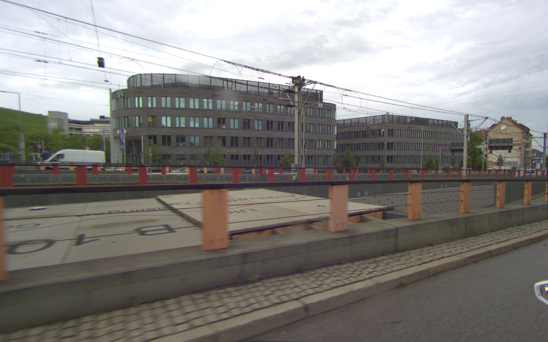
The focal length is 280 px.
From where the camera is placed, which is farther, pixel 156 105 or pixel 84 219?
pixel 156 105

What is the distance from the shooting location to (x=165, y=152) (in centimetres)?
5911

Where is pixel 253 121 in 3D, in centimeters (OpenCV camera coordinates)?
(-493, -1077, 6064)

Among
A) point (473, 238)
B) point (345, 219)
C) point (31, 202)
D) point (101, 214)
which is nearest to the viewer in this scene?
point (345, 219)

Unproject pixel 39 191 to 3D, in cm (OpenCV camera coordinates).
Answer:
(-785, 60, 931)

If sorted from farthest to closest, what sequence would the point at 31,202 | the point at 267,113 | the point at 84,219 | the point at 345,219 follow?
the point at 267,113
the point at 31,202
the point at 84,219
the point at 345,219

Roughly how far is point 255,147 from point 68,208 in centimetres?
4259

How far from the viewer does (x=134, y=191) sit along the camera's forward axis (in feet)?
35.6

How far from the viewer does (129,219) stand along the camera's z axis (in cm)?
618

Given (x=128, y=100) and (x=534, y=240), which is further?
(x=128, y=100)

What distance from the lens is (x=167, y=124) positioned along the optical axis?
55.3 meters

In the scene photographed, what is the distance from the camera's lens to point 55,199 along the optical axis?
899 cm

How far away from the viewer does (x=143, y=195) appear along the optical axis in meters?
10.1

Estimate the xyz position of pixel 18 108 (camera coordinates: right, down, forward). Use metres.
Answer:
(-37.13, -9.02, 40.60)

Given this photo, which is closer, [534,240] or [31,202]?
[534,240]

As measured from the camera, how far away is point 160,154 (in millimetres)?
55573

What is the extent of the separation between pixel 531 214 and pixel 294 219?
26.0ft

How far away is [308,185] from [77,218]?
11.1 metres

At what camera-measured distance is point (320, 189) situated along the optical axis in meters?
16.1

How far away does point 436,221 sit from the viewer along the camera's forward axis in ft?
18.0

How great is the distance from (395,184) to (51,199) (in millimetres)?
19178

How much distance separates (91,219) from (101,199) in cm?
355

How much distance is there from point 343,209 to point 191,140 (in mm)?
55893
